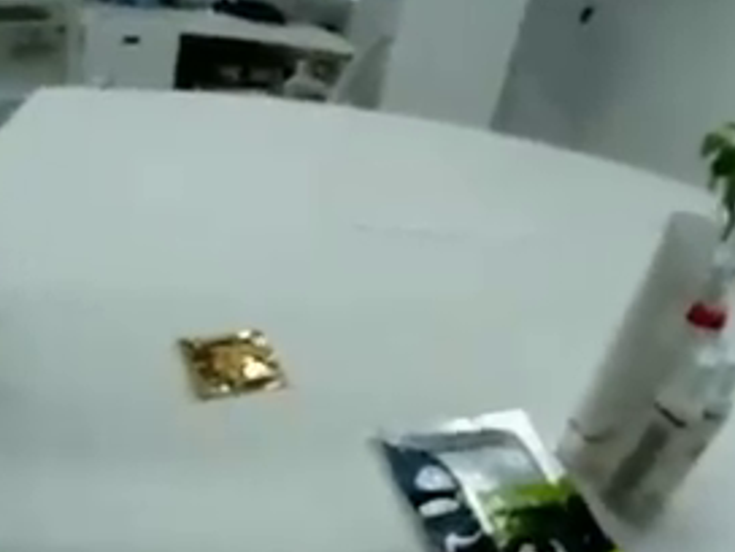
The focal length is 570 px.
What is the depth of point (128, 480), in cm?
28.6
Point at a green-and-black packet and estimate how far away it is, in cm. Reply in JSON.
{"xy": [506, 529], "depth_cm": 30.8}
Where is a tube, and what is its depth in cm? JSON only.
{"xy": [647, 328], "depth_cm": 30.1}
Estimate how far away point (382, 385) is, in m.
0.404
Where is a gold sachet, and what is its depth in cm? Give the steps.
Location: (231, 363)
Opposite edges: (188, 371), (276, 356)
Size in pixels = √((276 - 188)² + (371 - 356)²) = 89 px
True size ≈ 6.3 cm
Distance = focal length × true size / size in pixels = 570 × 6.3 / 89 = 40.3 cm
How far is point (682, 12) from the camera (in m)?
2.385
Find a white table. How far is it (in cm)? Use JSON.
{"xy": [295, 225], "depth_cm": 59.9}
